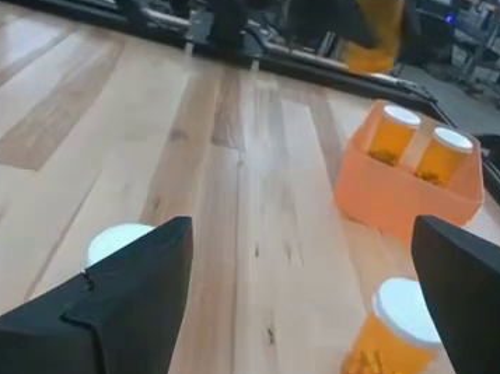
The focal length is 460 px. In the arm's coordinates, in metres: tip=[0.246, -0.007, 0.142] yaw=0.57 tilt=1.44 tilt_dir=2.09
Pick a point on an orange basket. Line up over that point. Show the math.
Orange basket: pixel (406, 194)
Spot straight below the gripper: below the image
Gap right in the image: about 0.166 m
Gap up in the image: about 0.255 m
Image right, in the arm's axes = (cos(yaw), sin(yaw)) = (cos(0.57), sin(0.57)) = (0.842, 0.540)
Image up, in the arm's axes = (-sin(yaw), cos(yaw)) = (-0.540, 0.842)
Move = gap right * image right + gap up * image up = 0.166 * (0.842, 0.540) + 0.255 * (-0.540, 0.842) = (0.002, 0.304) m
New position = tip + move = (0.246, -0.007) + (0.002, 0.304) = (0.248, 0.297) m
Length of the move = sqrt(0.002^2 + 0.304^2) = 0.304 m
Lined up before the move (within 0.02 m)? 0.304 >= 0.02, so no
